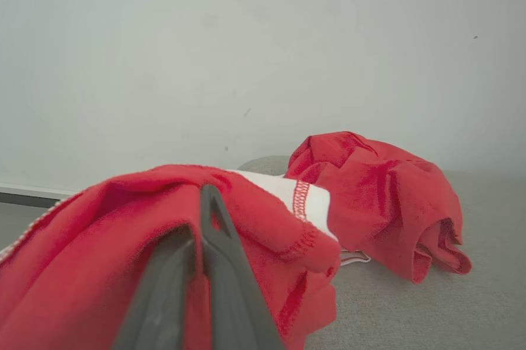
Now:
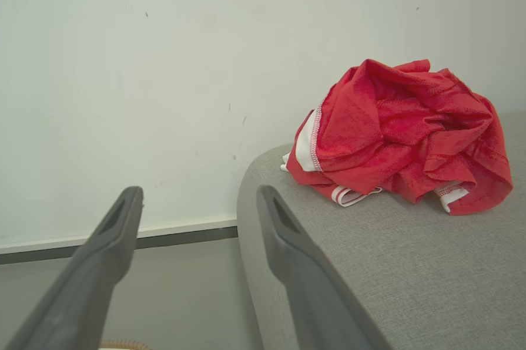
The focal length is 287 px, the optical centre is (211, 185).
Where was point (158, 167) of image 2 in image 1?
[142, 138]
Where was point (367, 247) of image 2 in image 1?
[329, 328]
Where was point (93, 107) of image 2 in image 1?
[80, 55]
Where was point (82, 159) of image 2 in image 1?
[60, 110]
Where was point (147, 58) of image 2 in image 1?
[152, 13]
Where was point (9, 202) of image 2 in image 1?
out of view
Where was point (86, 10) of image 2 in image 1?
out of view
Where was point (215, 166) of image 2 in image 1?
[203, 152]
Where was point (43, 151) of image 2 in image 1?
[18, 91]
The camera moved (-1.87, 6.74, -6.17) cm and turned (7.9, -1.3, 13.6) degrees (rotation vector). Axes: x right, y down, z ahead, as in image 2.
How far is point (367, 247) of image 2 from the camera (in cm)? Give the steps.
Match in image 1: (329, 328)
Lens distortion: small
With the camera's turn undone = (329, 328) rotated by (-7.9, 1.3, -13.6) degrees = (384, 346)
Parallax in y = 346 - 247 = 99 px
Pixels from centre = 346 - 185 = 161 px
Depth = (focal length · move down - pixels from centre · move ahead) / parallax = (287 · 6.74 - 161 · (-6.17)) / 99 = (1934.38 - (-993.37)) / 99 = 2927.75 / 99 = 29.6 cm
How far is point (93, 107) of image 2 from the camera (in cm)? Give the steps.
Match in image 1: (80, 55)
Lens distortion: small
With the camera's turn undone = (80, 55) rotated by (-7.9, 1.3, -13.6) degrees = (72, 132)
Parallax in y = 132 - 107 = 25 px
Pixels from centre = 132 - 185 = -53 px
Depth = (focal length · move down - pixels from centre · move ahead) / parallax = (287 · 6.74 - (-53) · (-6.17)) / 25 = (1934.38 - 327.01) / 25 = 1607.37 / 25 = 64.3 cm
